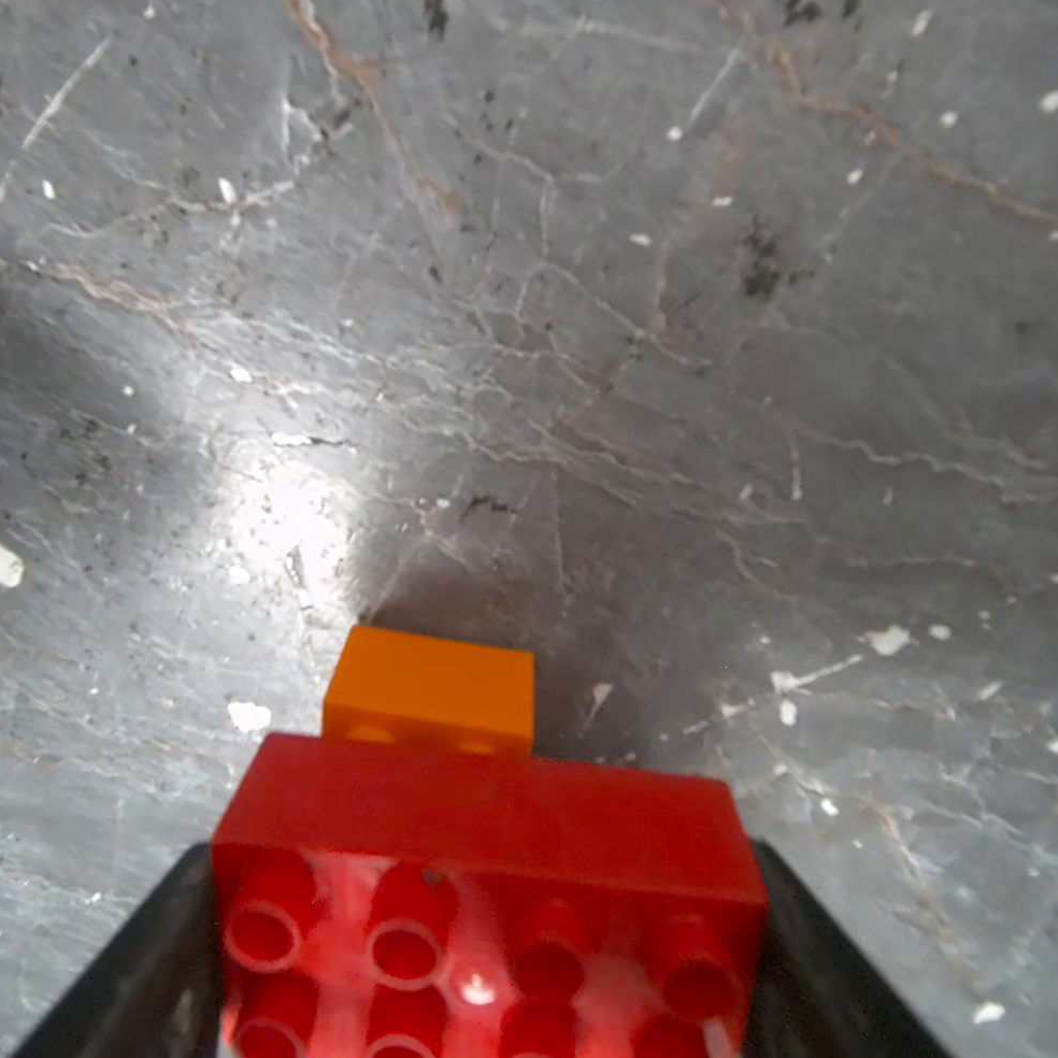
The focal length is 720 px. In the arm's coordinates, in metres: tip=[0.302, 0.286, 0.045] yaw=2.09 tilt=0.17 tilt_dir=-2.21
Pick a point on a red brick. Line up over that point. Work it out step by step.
Red brick: at (485, 915)
Spot straight below the gripper: (493, 878)
Gap right in the picture ~ 0.000 m
Gap up in the picture ~ 0.006 m, after correcting for the viewing angle (in raw pixels, the point is below the landing spot)
Picture right, in the arm's axes = (cos(yaw), sin(yaw)) = (cos(2.09), sin(2.09)) = (-0.496, 0.868)
Picture up, in the arm's axes = (-sin(yaw), cos(yaw)) = (-0.868, -0.496)
Move = gap right * picture right + gap up * picture up = 0.000 * (-0.496, 0.868) + 0.006 * (-0.868, -0.496) = (-0.005, -0.003) m
Target = tip + move = (0.302, 0.286) + (-0.005, -0.003) = (0.297, 0.283) m
Length of the move = sqrt((-0.005)**2 + (-0.003)**2) = 0.006 m
Lined up to begin with (within 0.02 m)? 0.006 < 0.02, so yes
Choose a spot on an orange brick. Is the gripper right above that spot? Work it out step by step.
Orange brick: at (430, 691)
Spot straight below the gripper: (493, 878)
Gap right in the picture ~ -0.011 m
Gap up in the picture ~ 0.013 m
Picture right, in the arm's axes = (cos(yaw), sin(yaw)) = (cos(2.09), sin(2.09)) = (-0.496, 0.868)
Picture up, in the arm's axes = (-sin(yaw), cos(yaw)) = (-0.868, -0.496)
Move = gap right * picture right + gap up * picture up = -0.011 * (-0.496, 0.868) + 0.013 * (-0.868, -0.496) = (-0.006, -0.016) m
Target = tip + move = (0.302, 0.286) + (-0.006, -0.016) = (0.296, 0.270) m
Length of the move = sqrt((-0.006)**2 + (-0.016)**2) = 0.017 m
Lined up (within 0.02 m)? 0.017 < 0.02, so yes
